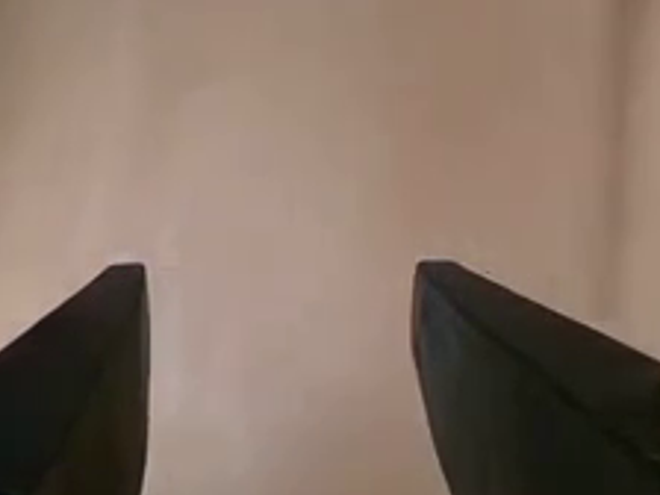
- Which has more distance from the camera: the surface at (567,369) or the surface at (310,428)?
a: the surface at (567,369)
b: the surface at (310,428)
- b
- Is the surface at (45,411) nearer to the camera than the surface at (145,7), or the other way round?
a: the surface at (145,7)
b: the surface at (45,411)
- b
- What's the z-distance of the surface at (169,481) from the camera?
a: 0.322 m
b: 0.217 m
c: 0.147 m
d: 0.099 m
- b
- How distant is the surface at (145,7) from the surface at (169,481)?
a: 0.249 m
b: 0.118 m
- b
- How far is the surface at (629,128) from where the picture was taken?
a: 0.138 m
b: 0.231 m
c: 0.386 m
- b
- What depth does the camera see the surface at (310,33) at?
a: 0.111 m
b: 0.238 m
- b
